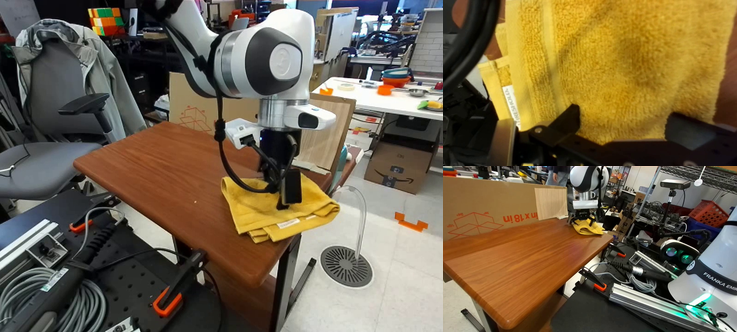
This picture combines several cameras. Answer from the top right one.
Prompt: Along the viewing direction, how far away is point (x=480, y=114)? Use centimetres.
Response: 79.0 cm.

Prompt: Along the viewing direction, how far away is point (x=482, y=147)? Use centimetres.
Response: 66.1 cm.

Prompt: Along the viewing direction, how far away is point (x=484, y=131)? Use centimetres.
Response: 71.9 cm.

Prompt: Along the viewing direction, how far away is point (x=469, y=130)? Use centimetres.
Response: 72.3 cm.

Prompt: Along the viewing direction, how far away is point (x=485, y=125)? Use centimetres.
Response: 74.0 cm.

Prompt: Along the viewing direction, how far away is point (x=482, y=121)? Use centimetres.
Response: 75.8 cm.

